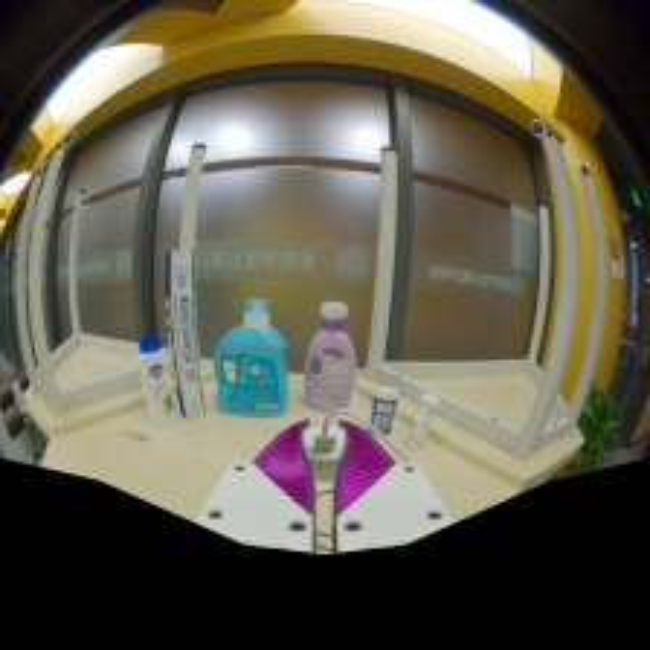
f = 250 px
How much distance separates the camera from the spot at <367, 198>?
I'd say 81.0 centimeters.

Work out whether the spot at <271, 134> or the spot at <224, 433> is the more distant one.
It would be the spot at <271, 134>.

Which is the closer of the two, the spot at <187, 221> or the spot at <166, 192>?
The spot at <187, 221> is closest.

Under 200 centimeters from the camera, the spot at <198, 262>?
Yep

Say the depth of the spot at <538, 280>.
Close to 90.0 centimeters.

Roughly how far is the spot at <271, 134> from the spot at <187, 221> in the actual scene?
Best guess: 45.7 centimeters.

